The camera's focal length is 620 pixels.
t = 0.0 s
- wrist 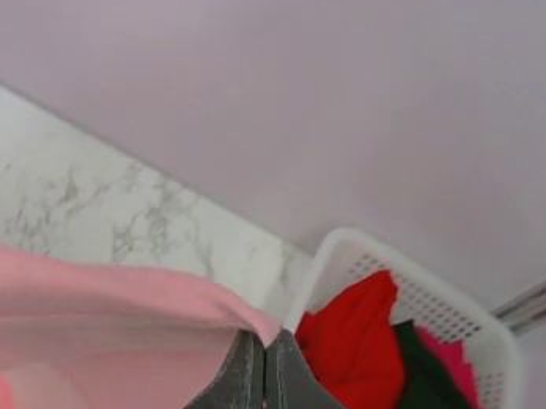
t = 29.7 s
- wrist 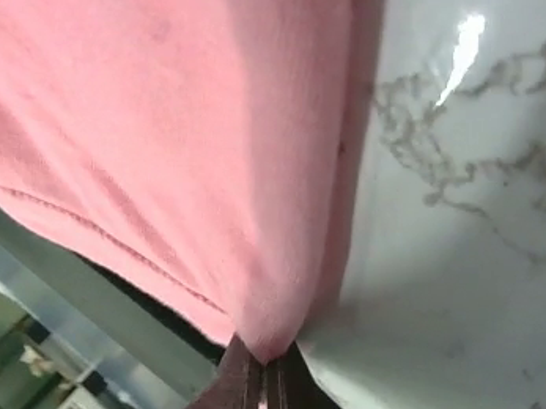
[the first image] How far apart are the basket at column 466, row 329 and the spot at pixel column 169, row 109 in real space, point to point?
41.3 centimeters

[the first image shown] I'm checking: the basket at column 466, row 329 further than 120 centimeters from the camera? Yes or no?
no

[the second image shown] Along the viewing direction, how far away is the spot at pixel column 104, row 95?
10.4 centimeters

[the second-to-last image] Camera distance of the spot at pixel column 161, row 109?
66.9 centimeters

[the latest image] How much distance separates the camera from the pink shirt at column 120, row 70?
9.4 centimeters

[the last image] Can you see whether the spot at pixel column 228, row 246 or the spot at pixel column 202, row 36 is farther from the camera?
the spot at pixel column 228, row 246

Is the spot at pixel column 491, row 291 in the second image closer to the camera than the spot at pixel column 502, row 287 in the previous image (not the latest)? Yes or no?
yes

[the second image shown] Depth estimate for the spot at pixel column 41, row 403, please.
451.8 centimeters

